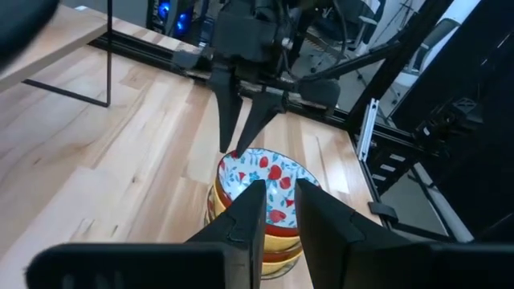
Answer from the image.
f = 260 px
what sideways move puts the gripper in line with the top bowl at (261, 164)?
left 0.008 meters
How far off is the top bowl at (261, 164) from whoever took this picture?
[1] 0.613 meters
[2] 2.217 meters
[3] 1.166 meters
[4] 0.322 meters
[4]
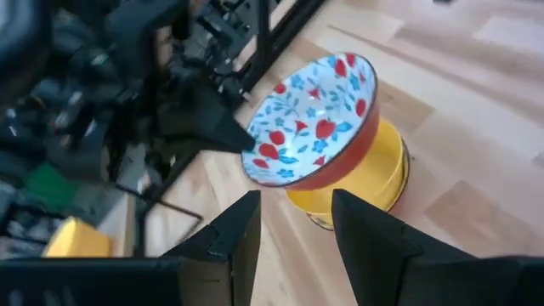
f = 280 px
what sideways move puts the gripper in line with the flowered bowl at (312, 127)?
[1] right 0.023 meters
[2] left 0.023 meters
[1]
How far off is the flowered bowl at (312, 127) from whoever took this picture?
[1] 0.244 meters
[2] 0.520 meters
[1]
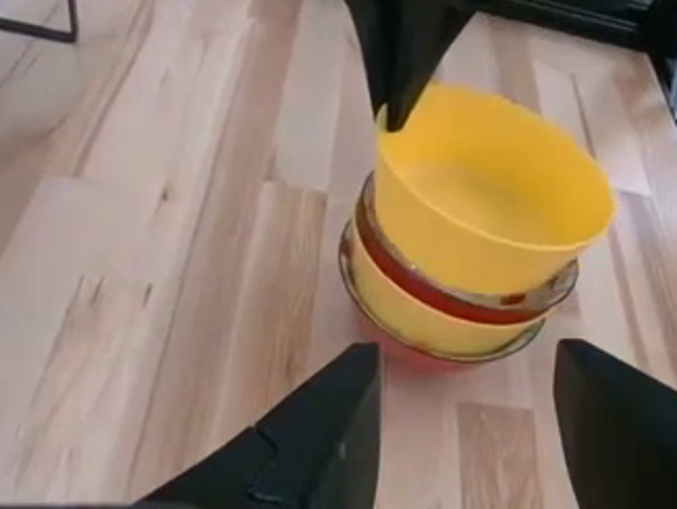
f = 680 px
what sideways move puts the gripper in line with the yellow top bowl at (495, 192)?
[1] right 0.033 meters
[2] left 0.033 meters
[1]
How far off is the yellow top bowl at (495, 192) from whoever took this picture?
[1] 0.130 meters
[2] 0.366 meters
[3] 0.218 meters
[2]
